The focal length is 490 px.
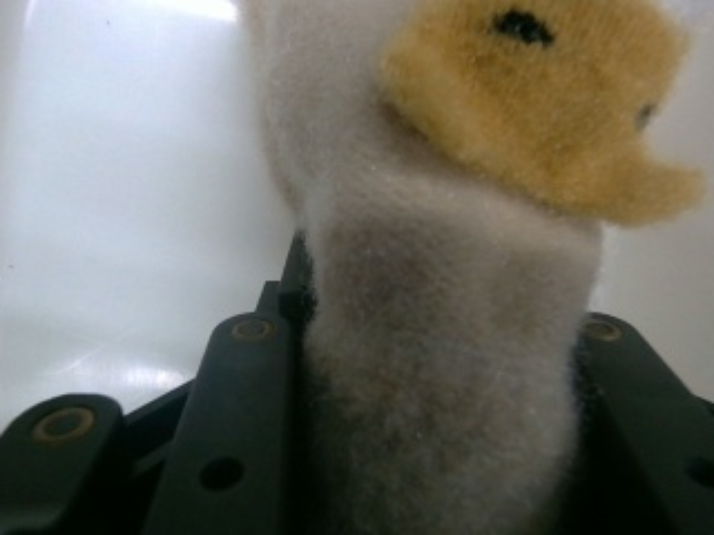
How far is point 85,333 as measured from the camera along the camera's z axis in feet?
0.423

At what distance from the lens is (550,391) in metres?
0.063

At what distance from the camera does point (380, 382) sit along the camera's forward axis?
6.5cm

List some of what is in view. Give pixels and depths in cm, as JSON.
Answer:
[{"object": "white plush duck", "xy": [449, 335], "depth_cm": 6.2}, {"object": "orange-yellow beak", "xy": [547, 110], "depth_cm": 6.1}]

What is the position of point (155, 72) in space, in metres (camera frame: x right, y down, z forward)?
(-0.053, -0.051, 0.127)

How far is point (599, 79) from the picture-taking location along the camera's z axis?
0.198ft

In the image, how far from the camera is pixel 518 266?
2.48 inches

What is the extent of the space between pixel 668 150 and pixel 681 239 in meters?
0.033

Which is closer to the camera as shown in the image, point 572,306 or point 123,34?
point 572,306

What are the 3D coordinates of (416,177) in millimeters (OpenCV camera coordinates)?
(8, -12, 64)

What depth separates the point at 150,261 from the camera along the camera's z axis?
131 millimetres

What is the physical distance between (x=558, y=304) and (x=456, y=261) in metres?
0.016

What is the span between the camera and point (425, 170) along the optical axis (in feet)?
0.210

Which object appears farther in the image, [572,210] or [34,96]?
[34,96]

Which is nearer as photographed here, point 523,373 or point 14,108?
point 523,373

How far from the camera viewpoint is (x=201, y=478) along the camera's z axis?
0.053 m

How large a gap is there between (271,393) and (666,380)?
0.183 feet

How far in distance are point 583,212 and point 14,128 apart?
0.131 meters
